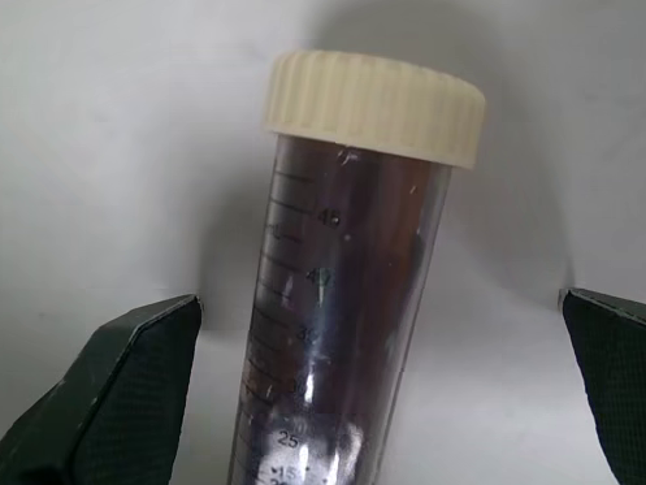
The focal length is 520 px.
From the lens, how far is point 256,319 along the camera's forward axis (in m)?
0.081

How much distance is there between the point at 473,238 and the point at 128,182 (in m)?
0.066

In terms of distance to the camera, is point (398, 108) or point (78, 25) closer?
point (398, 108)

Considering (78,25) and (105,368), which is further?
(78,25)

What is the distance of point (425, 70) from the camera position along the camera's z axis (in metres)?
0.069

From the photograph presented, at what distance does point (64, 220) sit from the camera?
0.330 feet

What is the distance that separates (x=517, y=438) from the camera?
10.0 cm

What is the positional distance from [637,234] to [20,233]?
0.119 metres

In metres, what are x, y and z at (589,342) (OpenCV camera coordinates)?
(0.045, 0.017, 0.084)

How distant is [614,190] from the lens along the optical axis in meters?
0.093

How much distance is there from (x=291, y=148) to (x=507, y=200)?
0.043 meters

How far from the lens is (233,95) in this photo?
0.094 metres

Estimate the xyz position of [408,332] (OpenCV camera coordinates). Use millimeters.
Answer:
(14, 15, 83)

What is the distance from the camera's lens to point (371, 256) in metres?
0.072

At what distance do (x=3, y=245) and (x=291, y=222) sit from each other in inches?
2.61

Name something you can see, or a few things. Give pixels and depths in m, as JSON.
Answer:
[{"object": "dark brown test tube", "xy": [350, 345], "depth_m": 0.076}]

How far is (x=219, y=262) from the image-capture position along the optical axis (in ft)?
0.328
